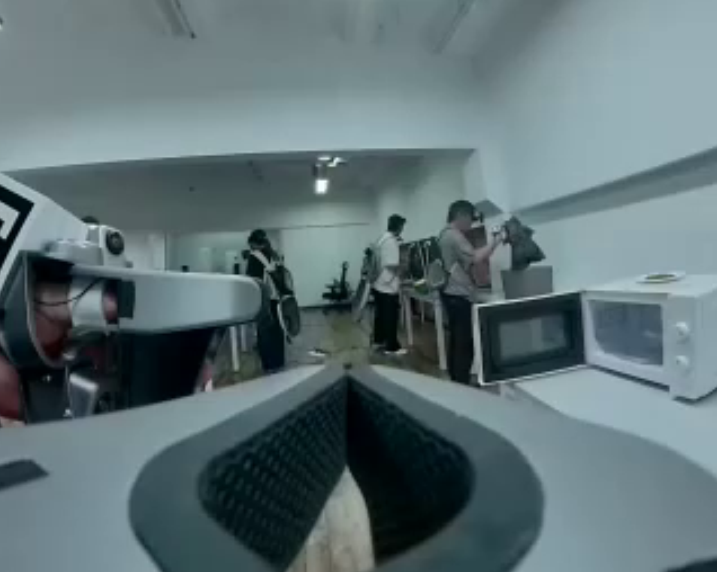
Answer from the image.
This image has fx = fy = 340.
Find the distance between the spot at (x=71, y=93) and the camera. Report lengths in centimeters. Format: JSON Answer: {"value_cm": 236.9}
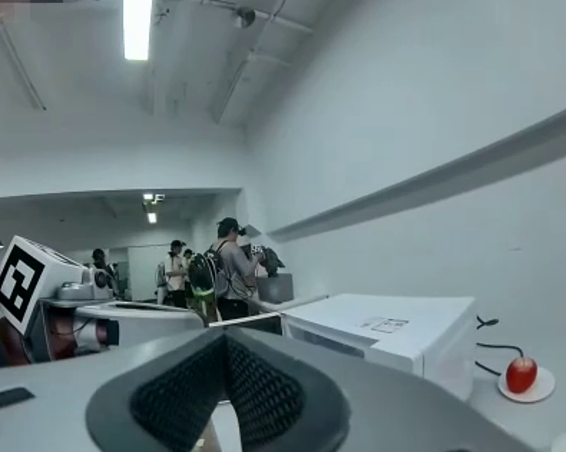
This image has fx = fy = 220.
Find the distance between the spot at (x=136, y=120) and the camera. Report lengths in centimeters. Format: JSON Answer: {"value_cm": 219.3}
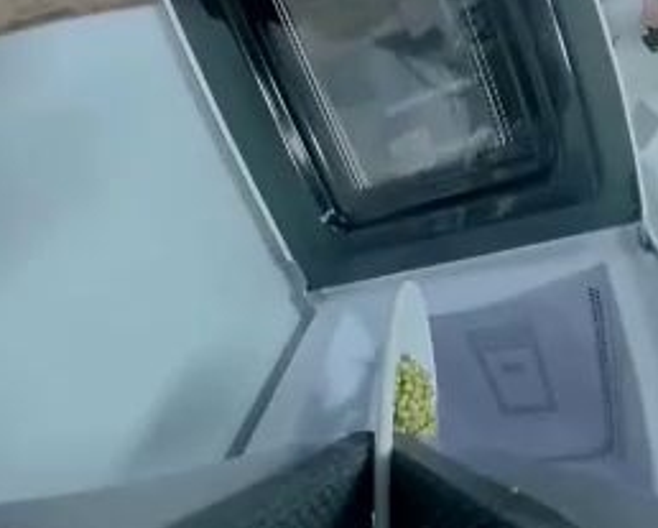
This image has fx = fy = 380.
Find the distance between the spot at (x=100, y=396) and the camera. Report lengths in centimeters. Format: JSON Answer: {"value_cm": 18.3}
